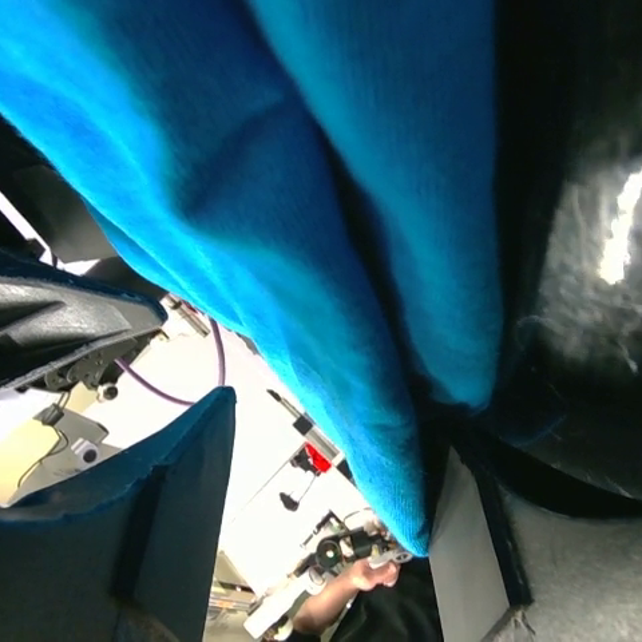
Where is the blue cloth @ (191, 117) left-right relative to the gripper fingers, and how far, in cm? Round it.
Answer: 1 centimetre to the left to line up with the blue cloth @ (191, 117).
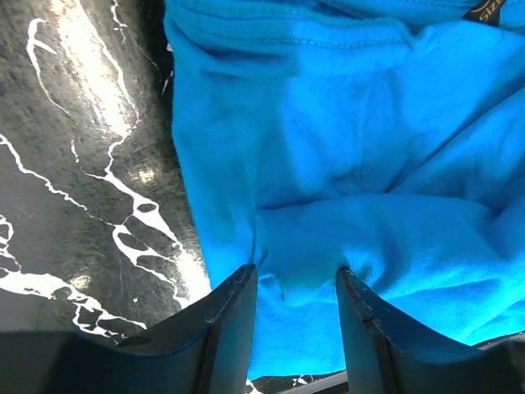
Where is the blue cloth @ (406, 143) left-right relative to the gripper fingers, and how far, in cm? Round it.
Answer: 5 centimetres to the right to line up with the blue cloth @ (406, 143).
